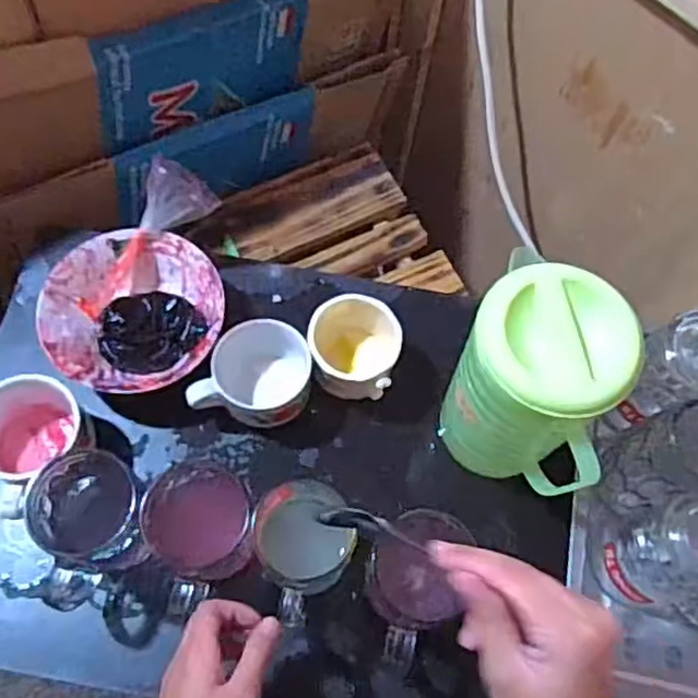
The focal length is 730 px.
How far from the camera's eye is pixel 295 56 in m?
0.816

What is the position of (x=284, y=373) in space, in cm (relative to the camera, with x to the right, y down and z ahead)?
(-5.9, 2.3, 66.7)

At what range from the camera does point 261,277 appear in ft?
2.336

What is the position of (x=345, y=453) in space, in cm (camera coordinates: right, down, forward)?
(-0.3, 9.5, 64.9)

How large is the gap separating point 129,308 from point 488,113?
0.475 metres

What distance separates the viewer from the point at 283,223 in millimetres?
866

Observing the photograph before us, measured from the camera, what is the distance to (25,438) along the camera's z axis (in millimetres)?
617

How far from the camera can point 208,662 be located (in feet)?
1.420

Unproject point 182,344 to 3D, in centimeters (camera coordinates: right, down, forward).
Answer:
(-14.7, -0.3, 64.1)

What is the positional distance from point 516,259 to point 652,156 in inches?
13.59

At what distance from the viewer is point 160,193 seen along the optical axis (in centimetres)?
62.7

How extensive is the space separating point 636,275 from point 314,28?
47.6 cm

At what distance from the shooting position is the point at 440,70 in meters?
0.953

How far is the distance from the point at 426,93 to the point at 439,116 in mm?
35

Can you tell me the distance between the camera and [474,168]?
1.004 m

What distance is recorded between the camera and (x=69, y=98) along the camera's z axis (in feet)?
2.195
